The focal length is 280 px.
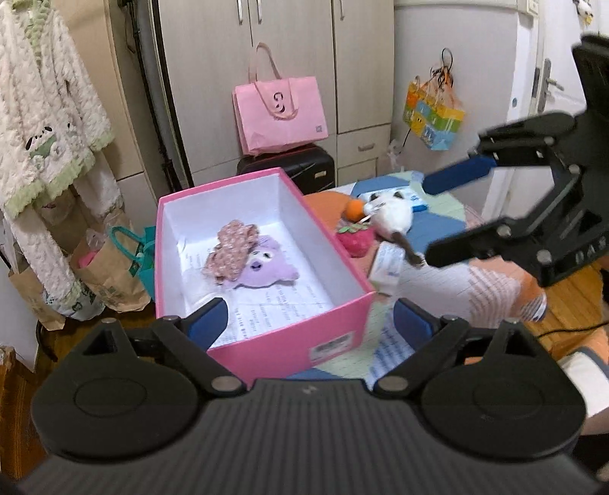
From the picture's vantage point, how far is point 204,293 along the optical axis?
38.7 centimetres

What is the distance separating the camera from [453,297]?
0.37 m

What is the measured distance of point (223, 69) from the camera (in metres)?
0.88

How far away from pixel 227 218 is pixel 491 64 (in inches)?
39.55

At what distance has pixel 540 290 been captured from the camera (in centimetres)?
41.8

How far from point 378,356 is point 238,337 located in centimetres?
17.6

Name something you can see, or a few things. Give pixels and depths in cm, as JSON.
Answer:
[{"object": "patchwork bed cover", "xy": [437, 228], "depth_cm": 48.9}, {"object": "white plush", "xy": [392, 219], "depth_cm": 43.7}, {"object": "orange ball", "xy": [355, 209], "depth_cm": 49.4}]

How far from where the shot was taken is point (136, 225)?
116.4cm

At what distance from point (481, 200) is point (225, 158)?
1.06 meters

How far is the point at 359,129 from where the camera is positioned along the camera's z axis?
4.306ft

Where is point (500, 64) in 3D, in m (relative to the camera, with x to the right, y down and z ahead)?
(0.666, -0.589, 0.678)

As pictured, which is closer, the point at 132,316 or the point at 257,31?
the point at 257,31

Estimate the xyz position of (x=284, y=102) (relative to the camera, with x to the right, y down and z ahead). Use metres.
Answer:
(-0.084, -0.482, 0.961)

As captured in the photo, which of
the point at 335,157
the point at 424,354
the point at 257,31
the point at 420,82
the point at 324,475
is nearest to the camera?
the point at 324,475

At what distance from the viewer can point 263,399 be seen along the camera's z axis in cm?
5.2

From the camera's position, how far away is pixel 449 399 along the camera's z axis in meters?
0.05

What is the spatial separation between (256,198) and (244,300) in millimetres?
176

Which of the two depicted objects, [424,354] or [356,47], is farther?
[356,47]
